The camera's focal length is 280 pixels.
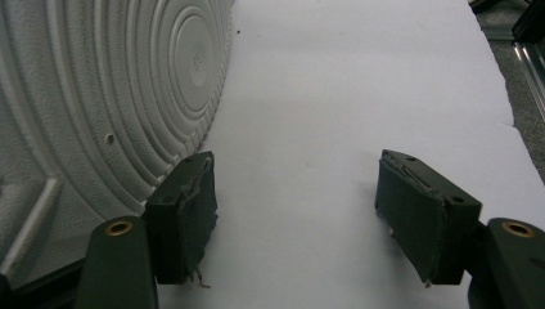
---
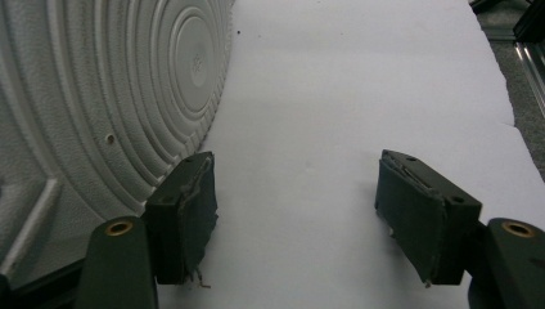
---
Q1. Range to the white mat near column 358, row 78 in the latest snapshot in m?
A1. 0.143 meters

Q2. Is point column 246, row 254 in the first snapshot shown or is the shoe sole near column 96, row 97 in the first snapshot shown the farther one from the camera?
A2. Point column 246, row 254 in the first snapshot shown

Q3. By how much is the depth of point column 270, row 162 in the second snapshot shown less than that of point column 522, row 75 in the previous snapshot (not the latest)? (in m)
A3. 0.819 meters

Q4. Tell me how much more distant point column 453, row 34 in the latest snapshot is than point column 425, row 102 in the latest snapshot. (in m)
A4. 0.024 meters

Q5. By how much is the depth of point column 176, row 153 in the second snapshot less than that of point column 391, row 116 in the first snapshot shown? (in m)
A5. 0.022 meters

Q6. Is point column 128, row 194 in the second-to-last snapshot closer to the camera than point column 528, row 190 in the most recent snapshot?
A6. Yes

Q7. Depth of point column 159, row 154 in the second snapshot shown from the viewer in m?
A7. 0.097 meters

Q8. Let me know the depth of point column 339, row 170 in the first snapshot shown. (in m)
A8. 0.116 meters

